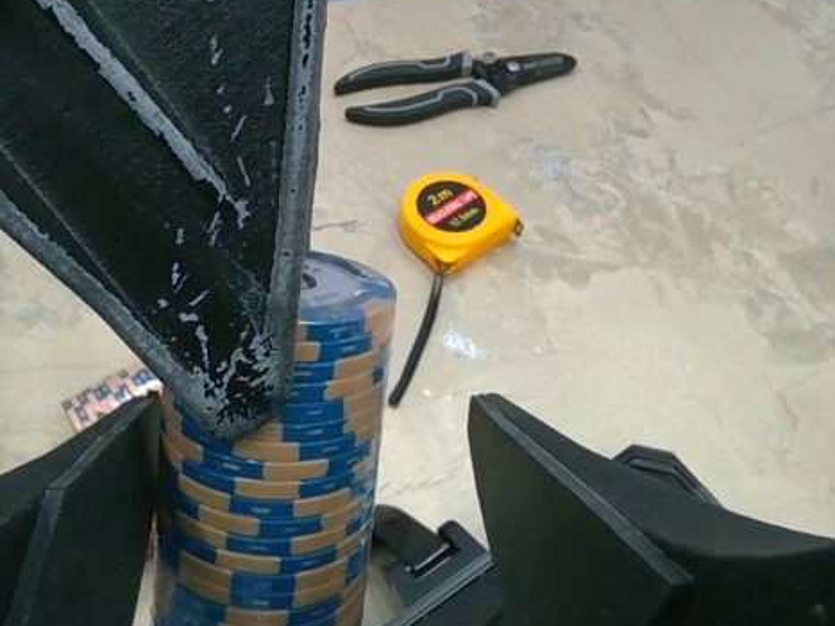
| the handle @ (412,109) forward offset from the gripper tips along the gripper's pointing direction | 13.5in |
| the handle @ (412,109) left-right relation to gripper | Right |
